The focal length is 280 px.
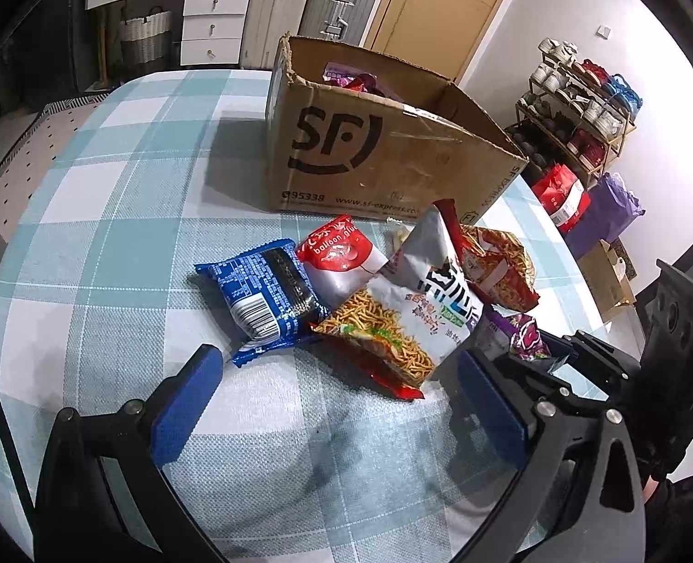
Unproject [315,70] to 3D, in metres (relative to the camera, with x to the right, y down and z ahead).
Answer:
(-0.031, -0.215, 0.228)

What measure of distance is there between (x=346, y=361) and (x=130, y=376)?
131 millimetres

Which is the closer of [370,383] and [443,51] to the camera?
[370,383]

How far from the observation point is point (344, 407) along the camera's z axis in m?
0.15

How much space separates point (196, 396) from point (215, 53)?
1716mm

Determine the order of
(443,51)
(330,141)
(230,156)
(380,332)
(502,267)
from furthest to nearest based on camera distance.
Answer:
(443,51) > (230,156) > (502,267) > (330,141) > (380,332)

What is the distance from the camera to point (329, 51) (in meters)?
0.21

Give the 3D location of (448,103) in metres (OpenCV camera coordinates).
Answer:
(0.119, -0.202, 0.262)

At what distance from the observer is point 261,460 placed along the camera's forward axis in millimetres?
122

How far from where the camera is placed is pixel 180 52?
940mm

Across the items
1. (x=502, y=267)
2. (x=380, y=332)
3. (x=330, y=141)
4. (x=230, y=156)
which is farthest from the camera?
(x=230, y=156)

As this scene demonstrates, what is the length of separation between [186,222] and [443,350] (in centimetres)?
19.1

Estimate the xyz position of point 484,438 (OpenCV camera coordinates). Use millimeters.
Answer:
(98, 113, 161)

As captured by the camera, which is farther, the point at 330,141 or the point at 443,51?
the point at 443,51

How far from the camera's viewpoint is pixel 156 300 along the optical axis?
14.6 centimetres

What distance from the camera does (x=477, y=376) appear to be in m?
0.10

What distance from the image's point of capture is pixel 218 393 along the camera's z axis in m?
0.13

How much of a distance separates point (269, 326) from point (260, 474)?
8.2cm

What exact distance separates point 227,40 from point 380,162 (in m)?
1.58

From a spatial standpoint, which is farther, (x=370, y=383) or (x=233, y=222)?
(x=233, y=222)

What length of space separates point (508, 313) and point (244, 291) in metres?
0.17

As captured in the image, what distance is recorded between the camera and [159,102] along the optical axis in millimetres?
247

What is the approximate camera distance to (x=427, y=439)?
0.15 meters
